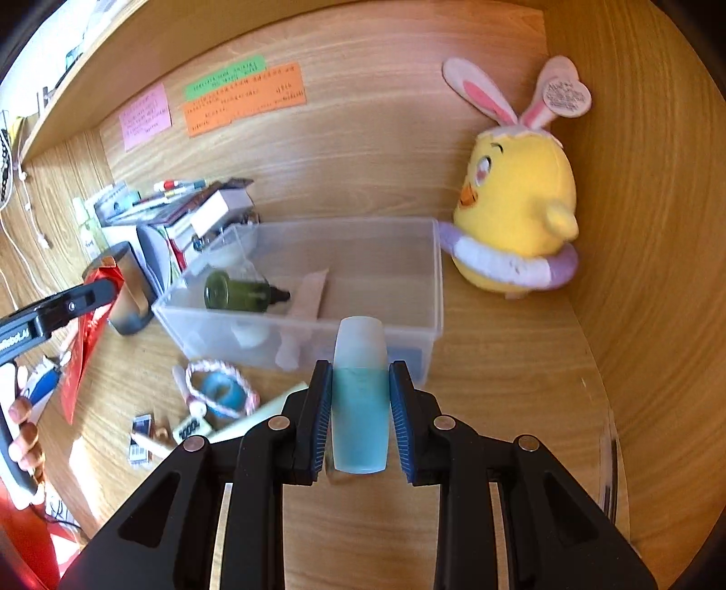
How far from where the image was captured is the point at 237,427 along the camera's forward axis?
19.0cm

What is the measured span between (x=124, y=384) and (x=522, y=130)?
20.29 inches

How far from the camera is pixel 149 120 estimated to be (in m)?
0.309

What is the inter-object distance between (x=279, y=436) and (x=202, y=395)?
173 millimetres

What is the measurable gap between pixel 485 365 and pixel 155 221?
1.438ft

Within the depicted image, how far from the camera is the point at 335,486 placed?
0.535 ft

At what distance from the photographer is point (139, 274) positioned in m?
0.308

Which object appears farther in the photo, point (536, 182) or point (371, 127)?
point (371, 127)

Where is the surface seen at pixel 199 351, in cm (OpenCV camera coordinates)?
(-16.7, 5.2, 26.0)

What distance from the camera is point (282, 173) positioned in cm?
36.7

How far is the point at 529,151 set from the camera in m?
0.183

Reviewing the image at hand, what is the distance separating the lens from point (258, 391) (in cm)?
23.3

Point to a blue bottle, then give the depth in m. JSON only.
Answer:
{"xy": [361, 400], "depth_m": 0.108}

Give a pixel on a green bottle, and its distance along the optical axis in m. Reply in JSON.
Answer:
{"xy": [236, 292], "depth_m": 0.220}

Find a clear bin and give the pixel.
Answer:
(409, 254)

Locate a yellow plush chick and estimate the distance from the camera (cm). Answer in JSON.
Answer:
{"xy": [513, 213], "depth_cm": 20.2}

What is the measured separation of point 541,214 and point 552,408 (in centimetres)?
15.9

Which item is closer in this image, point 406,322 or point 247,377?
point 247,377

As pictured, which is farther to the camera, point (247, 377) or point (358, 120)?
point (358, 120)

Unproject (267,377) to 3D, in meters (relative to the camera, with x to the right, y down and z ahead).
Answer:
(-0.082, 0.070, 0.243)

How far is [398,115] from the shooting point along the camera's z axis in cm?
29.2
